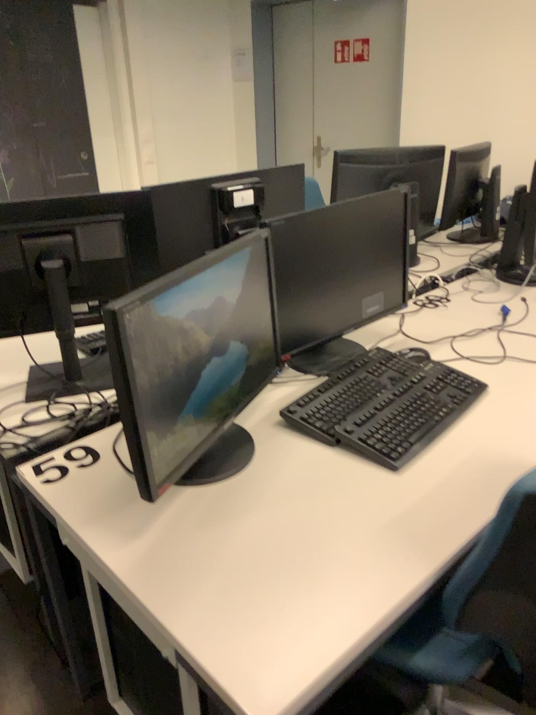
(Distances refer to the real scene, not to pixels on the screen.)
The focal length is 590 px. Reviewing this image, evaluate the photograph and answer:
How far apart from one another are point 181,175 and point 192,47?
92 cm

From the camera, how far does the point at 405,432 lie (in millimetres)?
1302

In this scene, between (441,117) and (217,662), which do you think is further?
(441,117)

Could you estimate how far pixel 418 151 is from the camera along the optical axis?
2605 millimetres

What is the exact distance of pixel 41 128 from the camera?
3.90 m

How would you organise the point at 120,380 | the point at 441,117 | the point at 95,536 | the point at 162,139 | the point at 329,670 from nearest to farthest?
the point at 329,670
the point at 120,380
the point at 95,536
the point at 441,117
the point at 162,139

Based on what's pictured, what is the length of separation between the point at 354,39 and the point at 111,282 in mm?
3199

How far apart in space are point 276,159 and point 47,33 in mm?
1857

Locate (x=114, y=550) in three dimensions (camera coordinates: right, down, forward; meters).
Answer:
(-0.27, 0.35, 1.03)

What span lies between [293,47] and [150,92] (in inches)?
43.8

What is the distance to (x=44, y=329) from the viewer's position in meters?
1.58

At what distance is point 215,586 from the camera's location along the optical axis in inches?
37.4

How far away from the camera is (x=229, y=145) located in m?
4.94

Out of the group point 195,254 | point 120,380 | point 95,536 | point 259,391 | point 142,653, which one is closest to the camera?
point 120,380

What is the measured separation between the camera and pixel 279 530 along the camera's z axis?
3.51 feet

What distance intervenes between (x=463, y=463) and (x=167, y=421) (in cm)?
62

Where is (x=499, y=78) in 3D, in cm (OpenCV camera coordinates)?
(125, -146, 318)

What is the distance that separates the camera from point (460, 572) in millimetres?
936

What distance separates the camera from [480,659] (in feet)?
3.73

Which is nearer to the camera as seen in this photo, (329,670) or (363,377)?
(329,670)

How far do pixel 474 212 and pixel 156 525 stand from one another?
2.30 meters

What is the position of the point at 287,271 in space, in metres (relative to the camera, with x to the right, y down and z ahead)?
(0.05, -0.19, 1.46)

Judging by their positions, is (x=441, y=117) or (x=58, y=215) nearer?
(x=58, y=215)
